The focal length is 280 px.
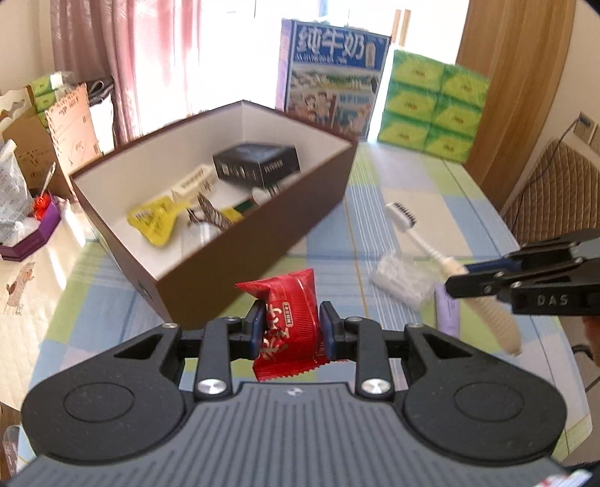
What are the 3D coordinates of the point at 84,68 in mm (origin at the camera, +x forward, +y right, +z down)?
(1074, -1252, -1010)

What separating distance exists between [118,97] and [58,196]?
2.343 ft

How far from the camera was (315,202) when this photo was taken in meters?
0.369

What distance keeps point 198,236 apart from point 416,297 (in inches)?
11.72

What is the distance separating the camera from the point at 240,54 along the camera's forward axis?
133.4 cm

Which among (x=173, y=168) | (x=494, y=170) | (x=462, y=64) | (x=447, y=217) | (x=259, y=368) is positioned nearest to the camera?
(x=259, y=368)

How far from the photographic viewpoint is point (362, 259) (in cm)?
38.4

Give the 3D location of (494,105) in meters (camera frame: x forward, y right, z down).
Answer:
(0.631, 0.624, -0.412)

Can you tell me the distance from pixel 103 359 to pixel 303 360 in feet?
0.301

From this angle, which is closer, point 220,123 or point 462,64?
point 220,123

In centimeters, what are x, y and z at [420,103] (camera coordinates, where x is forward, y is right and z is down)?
(56.9, 30.6, -32.5)

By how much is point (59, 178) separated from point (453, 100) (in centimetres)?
132.4

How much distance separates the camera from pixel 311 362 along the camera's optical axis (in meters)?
0.127

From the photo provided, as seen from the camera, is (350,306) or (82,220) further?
(82,220)

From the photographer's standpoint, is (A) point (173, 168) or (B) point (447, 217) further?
(B) point (447, 217)

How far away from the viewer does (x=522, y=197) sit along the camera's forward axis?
75.2 cm

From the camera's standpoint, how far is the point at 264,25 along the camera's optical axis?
4.137 feet

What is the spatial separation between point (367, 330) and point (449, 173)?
0.644 m

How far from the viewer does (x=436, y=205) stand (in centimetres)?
49.5

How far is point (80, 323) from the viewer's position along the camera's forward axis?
25.6 cm

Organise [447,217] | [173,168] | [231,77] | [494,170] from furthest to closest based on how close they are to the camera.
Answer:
1. [231,77]
2. [494,170]
3. [447,217]
4. [173,168]

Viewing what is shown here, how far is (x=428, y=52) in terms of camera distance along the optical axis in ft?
2.158

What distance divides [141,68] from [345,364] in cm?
162.2
